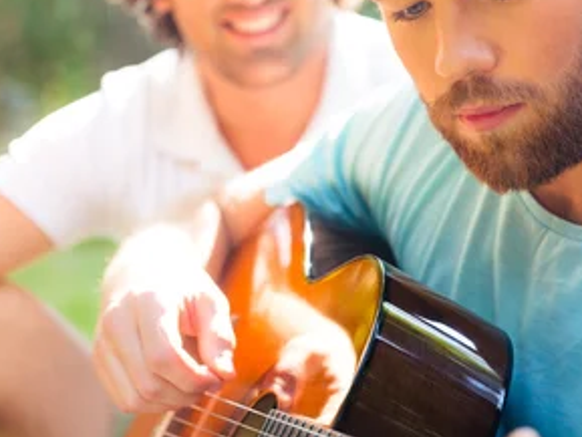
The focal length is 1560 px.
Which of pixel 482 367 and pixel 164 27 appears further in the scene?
pixel 164 27

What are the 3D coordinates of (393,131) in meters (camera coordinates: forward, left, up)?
(1.85, -0.12, 0.10)

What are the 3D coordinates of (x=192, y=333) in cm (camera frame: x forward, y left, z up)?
(175, 11, -13)

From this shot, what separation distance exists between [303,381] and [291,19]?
893 mm

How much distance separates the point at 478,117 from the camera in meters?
1.51

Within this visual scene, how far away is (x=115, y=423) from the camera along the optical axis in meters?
2.20

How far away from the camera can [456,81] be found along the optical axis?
1485 mm

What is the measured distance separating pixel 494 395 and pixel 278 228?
17.7 inches

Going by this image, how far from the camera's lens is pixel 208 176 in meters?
2.30

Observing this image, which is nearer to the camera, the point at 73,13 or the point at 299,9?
the point at 299,9

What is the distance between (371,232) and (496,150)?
0.38m

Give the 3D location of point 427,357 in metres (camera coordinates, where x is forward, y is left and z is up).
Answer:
(1.50, -0.13, -0.13)

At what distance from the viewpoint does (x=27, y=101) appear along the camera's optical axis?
15.6ft

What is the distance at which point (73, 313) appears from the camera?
3.50 metres

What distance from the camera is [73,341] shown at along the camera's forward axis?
2.25 meters

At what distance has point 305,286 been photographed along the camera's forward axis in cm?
170

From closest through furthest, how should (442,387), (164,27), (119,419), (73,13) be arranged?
1. (442,387)
2. (119,419)
3. (164,27)
4. (73,13)

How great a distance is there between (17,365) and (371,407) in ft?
2.64

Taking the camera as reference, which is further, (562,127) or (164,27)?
(164,27)

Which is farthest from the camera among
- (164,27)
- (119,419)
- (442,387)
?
(164,27)

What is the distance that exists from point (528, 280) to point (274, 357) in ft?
0.91

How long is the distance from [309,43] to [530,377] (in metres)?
0.88

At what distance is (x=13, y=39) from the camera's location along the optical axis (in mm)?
4765
